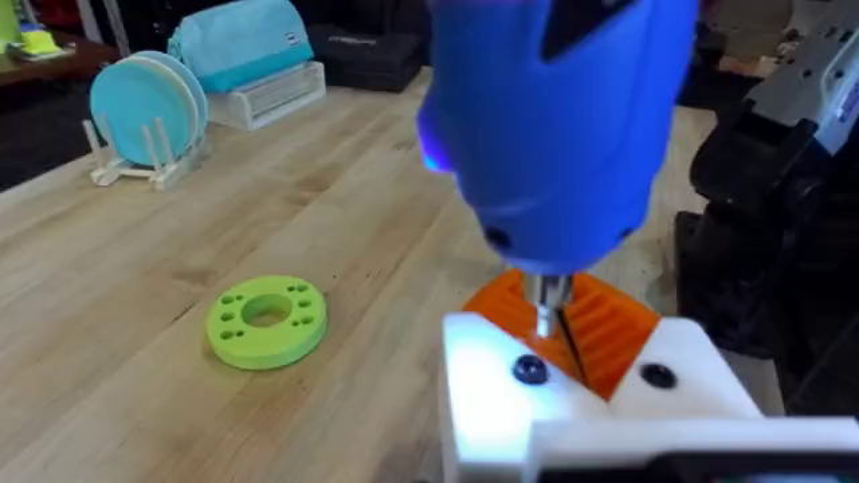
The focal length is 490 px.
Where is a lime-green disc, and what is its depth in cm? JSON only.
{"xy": [266, 322], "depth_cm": 39.4}
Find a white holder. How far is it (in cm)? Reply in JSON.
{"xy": [171, 168], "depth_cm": 57.0}
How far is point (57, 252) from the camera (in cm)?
46.3
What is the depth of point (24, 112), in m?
2.83
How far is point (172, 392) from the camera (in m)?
0.34
